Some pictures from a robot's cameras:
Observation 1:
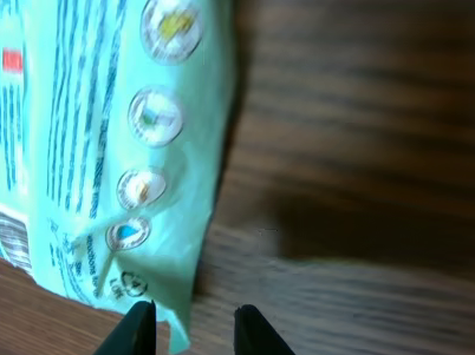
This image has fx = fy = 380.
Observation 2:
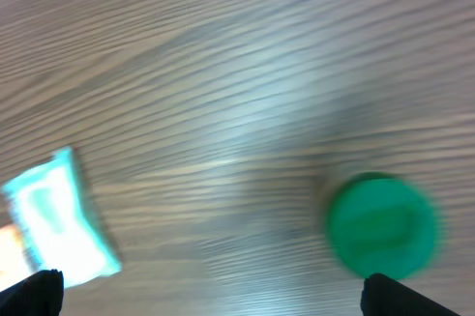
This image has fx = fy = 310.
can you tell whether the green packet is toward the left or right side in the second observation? left
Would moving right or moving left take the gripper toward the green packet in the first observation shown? left
